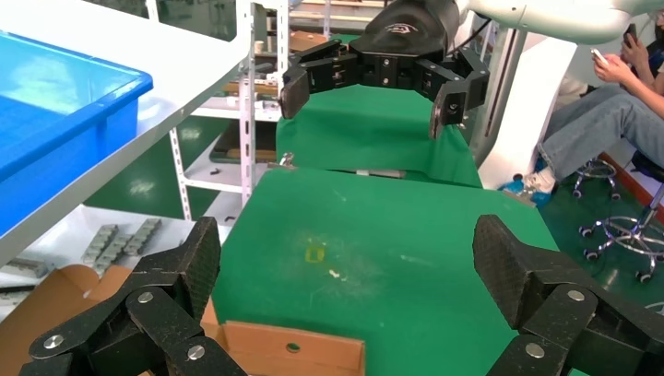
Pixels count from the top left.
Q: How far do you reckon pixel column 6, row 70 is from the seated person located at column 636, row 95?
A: 203.1 cm
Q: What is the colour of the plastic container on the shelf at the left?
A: Blue
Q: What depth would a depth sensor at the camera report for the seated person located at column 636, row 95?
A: 166.8 cm
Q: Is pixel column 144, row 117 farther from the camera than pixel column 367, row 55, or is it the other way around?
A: pixel column 144, row 117
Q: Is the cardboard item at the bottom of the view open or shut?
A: Open
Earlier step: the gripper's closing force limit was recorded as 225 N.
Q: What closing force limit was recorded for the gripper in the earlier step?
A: 225 N
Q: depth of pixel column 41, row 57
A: 41.6 cm
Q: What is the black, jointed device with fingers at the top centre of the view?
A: It is a robotic gripper attached to the end of a robot arm.
